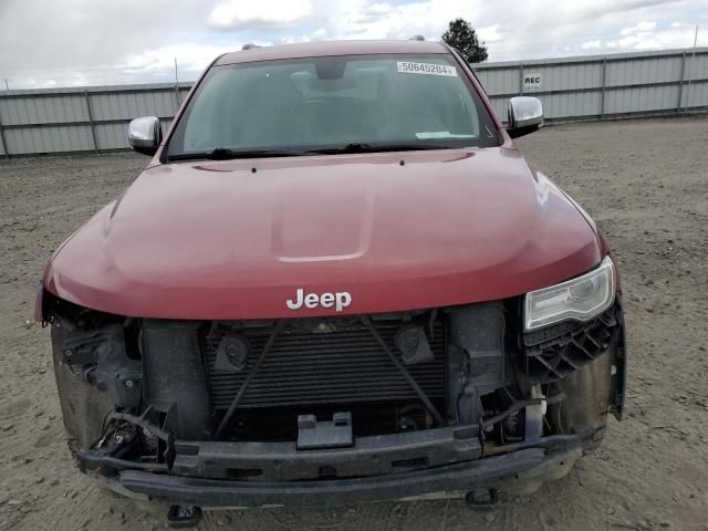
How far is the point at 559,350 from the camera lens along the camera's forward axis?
1.81m

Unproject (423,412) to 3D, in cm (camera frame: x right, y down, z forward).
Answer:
(22, 47, 193)

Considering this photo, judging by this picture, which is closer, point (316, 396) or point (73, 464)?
point (316, 396)

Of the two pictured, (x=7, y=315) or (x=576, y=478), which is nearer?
(x=576, y=478)

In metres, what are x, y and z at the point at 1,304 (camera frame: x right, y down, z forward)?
(-2.79, 0.31, 4.80)

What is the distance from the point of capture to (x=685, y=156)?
11.2m

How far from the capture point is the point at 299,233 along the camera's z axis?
6.01ft

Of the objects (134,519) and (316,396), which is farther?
(134,519)

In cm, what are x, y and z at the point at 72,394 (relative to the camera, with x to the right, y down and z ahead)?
(-97, 44, 208)

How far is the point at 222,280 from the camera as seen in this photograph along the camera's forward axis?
1.68 meters

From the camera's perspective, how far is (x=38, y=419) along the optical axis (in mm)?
3082

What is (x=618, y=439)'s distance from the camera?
268cm

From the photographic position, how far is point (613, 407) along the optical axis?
2.01 metres

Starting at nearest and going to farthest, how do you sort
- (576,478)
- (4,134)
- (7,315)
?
1. (576,478)
2. (7,315)
3. (4,134)

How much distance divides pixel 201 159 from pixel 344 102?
0.77 m

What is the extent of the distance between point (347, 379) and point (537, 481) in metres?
0.68

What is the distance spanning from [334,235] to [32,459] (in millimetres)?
1945

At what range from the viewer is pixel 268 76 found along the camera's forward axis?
3203 millimetres

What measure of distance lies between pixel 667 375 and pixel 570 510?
1295 millimetres

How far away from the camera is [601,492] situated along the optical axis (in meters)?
2.34

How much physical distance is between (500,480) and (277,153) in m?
1.68

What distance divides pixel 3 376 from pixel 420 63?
9.84 ft

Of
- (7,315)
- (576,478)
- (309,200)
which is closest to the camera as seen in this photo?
(309,200)
